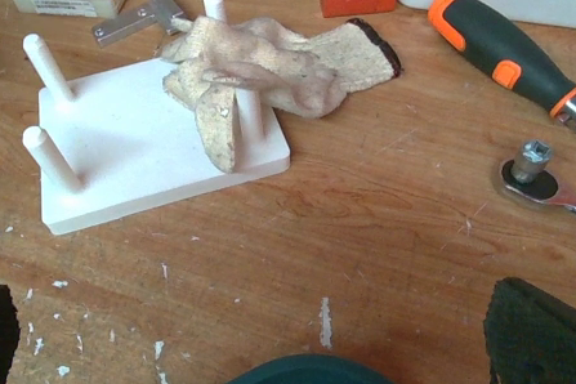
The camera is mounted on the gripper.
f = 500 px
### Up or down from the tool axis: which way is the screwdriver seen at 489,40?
Down.

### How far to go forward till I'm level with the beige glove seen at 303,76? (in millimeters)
256 millimeters.

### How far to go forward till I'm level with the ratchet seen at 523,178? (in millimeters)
179 millimeters.

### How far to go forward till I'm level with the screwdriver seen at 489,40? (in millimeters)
268 millimeters.

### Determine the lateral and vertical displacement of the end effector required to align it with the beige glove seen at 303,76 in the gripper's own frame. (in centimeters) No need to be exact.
3 centimeters right / 5 centimeters down.

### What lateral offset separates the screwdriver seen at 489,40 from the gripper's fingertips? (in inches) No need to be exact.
6 inches right.

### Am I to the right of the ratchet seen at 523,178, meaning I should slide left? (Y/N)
N.

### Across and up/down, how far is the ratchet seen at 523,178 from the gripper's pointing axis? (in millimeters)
158 millimeters right / 82 millimeters down.

